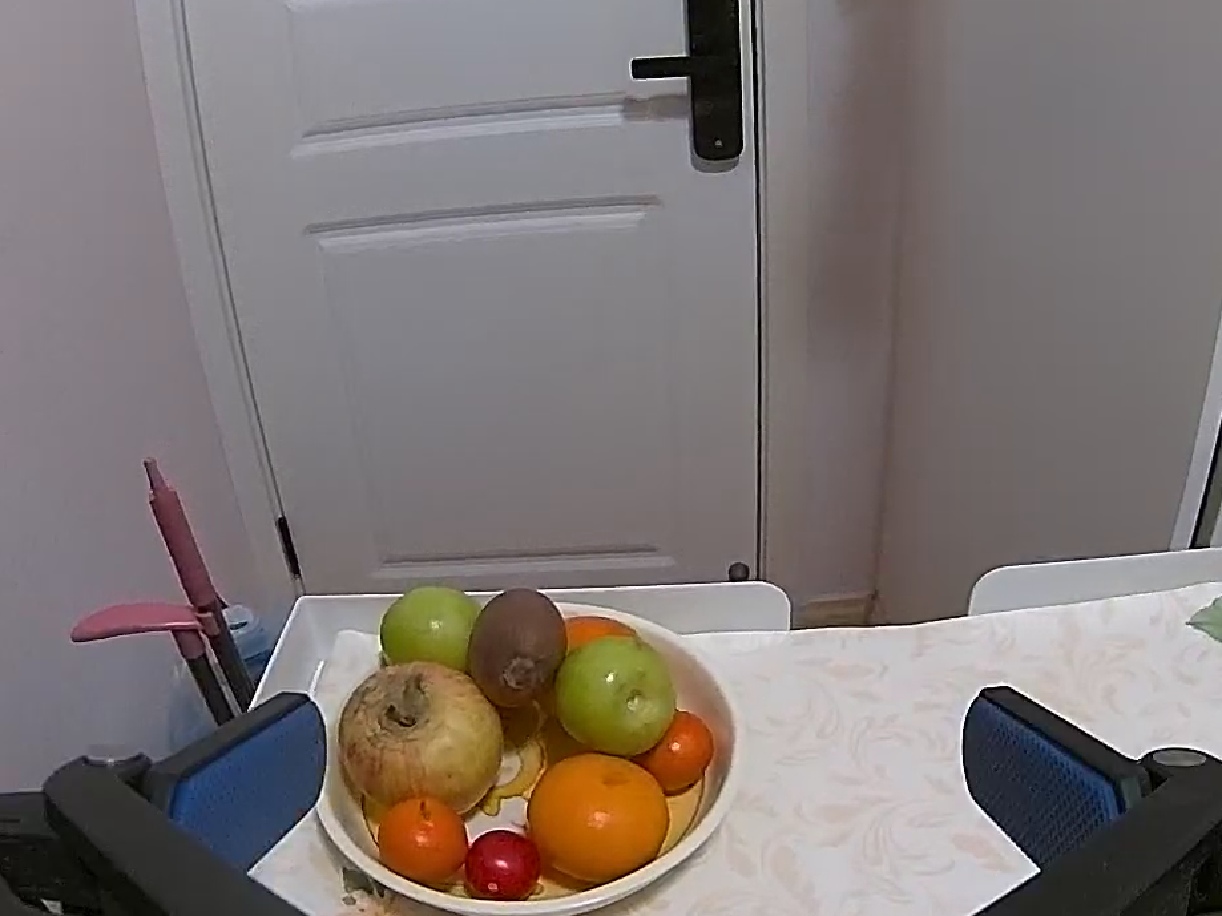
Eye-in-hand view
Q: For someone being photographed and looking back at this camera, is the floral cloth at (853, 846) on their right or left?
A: left
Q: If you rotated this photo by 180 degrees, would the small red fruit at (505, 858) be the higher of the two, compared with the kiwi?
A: yes
